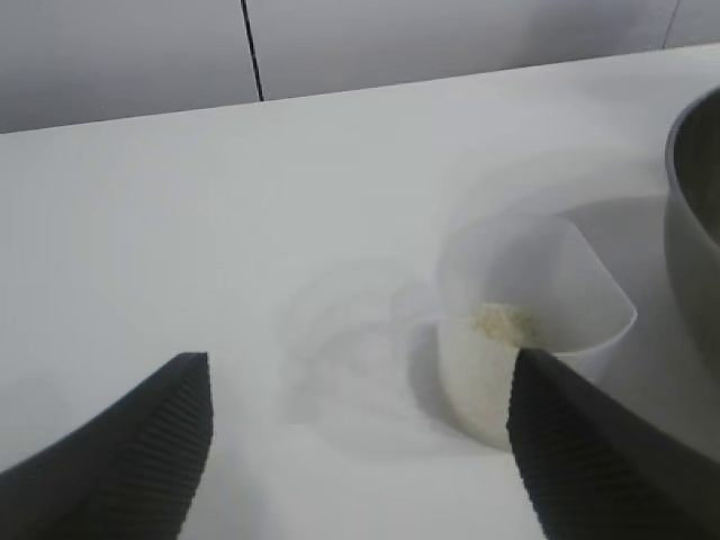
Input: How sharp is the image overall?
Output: Soft and slightly blurry
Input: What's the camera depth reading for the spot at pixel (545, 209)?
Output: The depth is 35.2 cm.
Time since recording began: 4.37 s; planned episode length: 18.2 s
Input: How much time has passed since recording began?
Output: 4.37 s have passed since recording began.
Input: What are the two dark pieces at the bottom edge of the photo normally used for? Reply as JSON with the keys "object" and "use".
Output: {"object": "gripper fingers", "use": "grasping and holding things"}
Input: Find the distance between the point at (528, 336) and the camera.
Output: About 26.3 cm from the camera.
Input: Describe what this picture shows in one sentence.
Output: Two dark gripper fingers point toward a pale, translucent container with some beige grainy material in it, on a white surface beside the edge of a dark, rounded vessel.
